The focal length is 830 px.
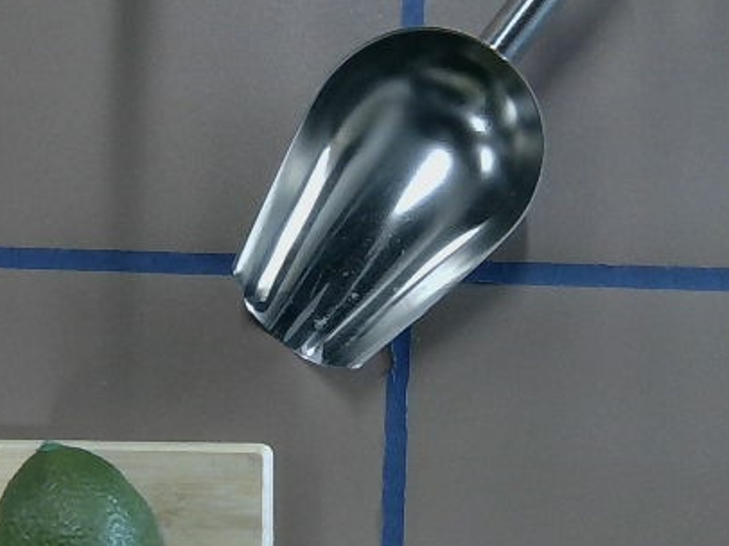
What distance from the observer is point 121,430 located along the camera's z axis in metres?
0.370

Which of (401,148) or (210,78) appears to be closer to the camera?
(401,148)

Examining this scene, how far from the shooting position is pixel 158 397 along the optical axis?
37.1 centimetres

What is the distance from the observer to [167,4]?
0.391 metres

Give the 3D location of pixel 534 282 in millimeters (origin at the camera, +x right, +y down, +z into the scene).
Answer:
(75, 5, 375)

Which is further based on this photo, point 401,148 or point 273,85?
point 273,85

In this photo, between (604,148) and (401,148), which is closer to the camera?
(401,148)

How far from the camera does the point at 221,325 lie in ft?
1.229

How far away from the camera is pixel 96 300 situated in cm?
37.6

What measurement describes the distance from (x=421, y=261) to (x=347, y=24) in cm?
12.0

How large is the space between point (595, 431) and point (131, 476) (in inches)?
7.98

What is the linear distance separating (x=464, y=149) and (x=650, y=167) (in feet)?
0.291

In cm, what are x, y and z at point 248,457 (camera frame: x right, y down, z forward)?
(-5.0, 8.0, 35.4)

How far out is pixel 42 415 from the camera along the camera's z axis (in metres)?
0.371

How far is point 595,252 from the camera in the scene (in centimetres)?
37.6

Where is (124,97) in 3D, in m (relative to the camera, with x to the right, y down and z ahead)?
(-0.113, -0.082, 0.386)

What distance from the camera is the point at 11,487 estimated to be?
1.011 feet

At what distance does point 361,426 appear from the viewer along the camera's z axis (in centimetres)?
36.9

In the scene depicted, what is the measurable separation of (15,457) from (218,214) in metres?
0.142

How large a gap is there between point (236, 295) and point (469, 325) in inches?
4.17

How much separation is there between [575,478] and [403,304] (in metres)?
0.108
